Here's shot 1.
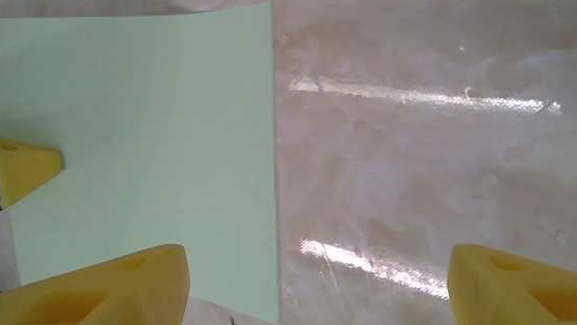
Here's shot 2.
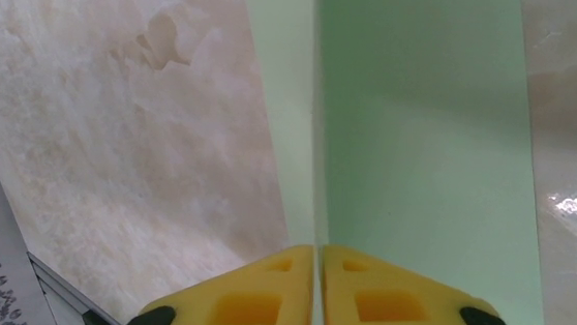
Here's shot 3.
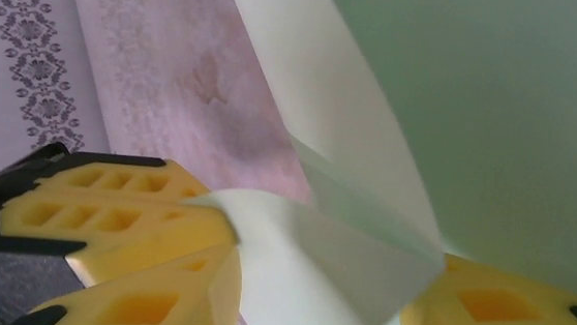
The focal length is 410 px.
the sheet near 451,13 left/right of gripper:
right
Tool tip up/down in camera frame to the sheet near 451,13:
up
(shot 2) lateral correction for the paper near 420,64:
0.03 metres right
